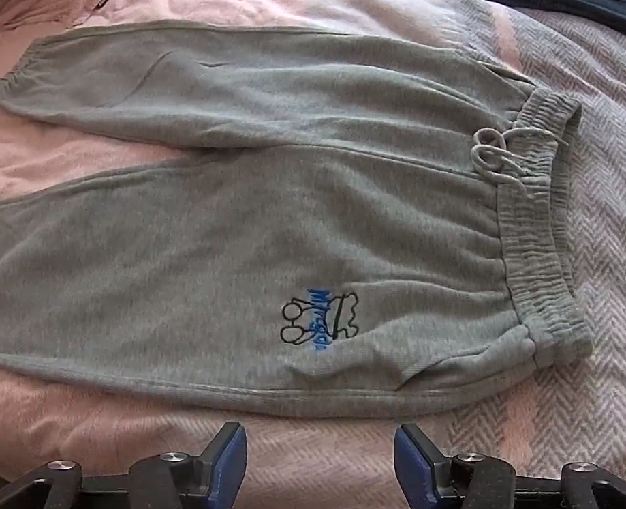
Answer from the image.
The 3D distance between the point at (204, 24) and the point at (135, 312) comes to 0.46 m.
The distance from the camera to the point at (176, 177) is 0.51 m.
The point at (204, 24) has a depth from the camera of 0.68 m.
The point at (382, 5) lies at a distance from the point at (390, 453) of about 0.57 m.
